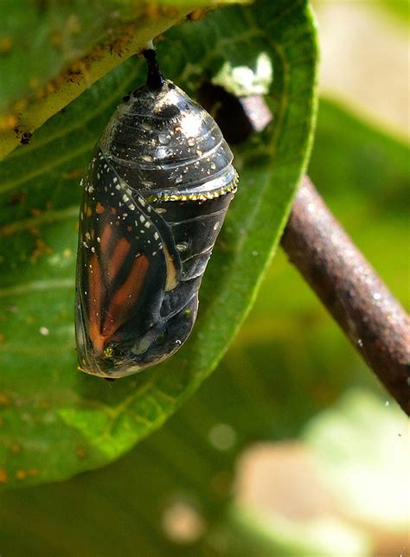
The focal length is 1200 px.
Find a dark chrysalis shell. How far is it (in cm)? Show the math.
Location: (148, 227)
Opposite edges: (119, 374), (153, 53)
Size in pixels = sqrt((153 - 119)**2 + (374 - 53)**2) = 323 px
Physical size ~ 2.8 cm
Distance from the camera = focal length * physical size / size in pixels = 1200 * 2.8 / 323 = 10.4 cm
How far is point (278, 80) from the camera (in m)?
0.11
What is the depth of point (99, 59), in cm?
9.0
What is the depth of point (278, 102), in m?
0.11
